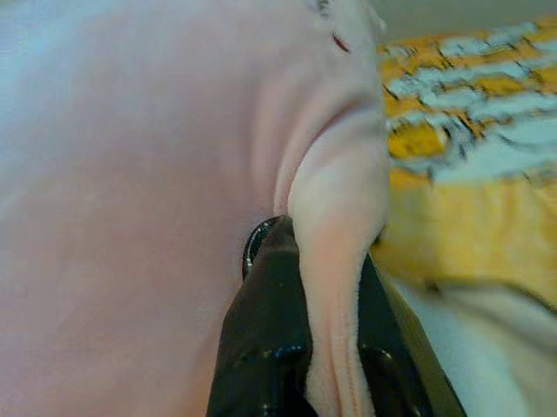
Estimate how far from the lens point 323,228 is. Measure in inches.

The depth is 2.8 in.

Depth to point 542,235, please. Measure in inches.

It's about 10.8 in away.

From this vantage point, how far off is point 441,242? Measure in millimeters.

The camera is 314 mm from point 441,242.

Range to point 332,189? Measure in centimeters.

Approximately 8.3 cm.

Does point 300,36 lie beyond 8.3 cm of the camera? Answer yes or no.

yes

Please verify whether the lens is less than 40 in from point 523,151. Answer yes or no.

yes

